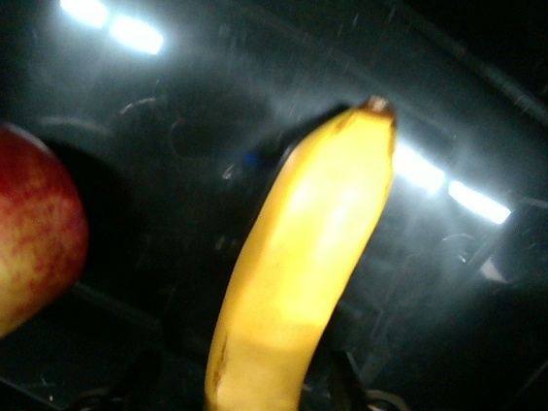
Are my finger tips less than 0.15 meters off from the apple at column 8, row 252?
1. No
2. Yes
2
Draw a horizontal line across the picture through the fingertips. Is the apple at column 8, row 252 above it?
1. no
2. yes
2
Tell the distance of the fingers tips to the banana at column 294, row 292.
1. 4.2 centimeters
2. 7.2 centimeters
2
